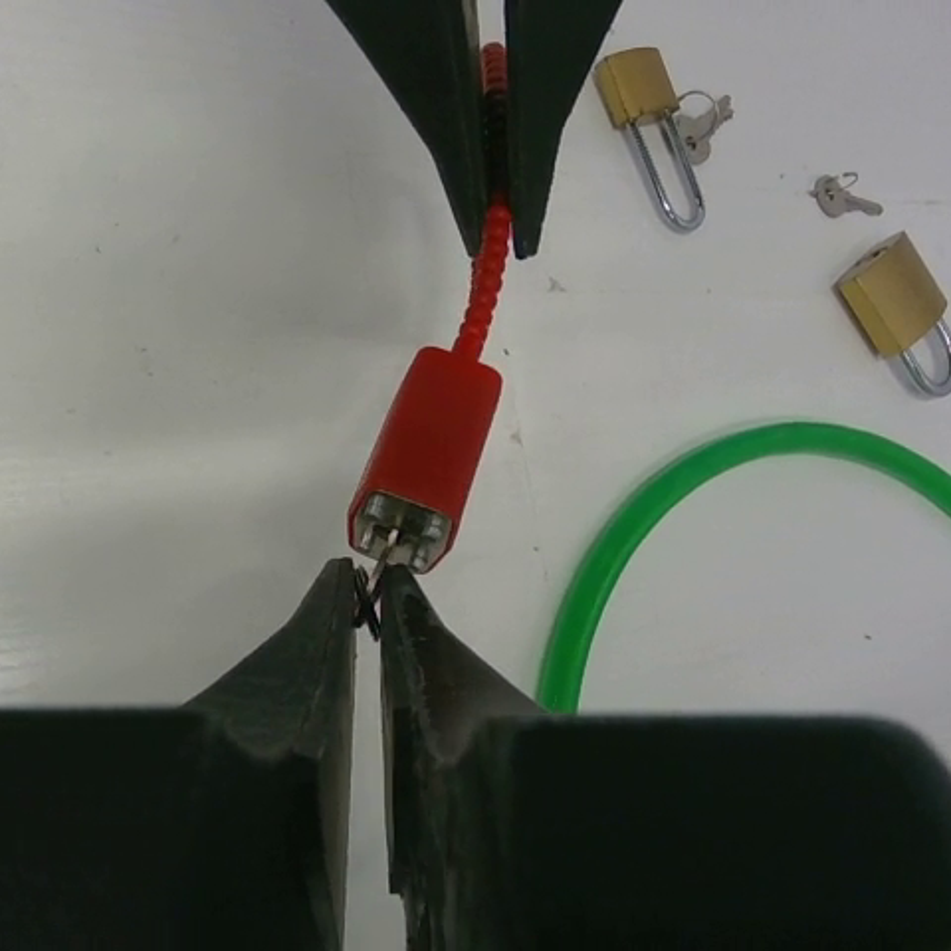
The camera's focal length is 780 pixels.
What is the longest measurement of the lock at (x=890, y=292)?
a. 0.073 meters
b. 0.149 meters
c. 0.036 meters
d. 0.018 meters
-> a
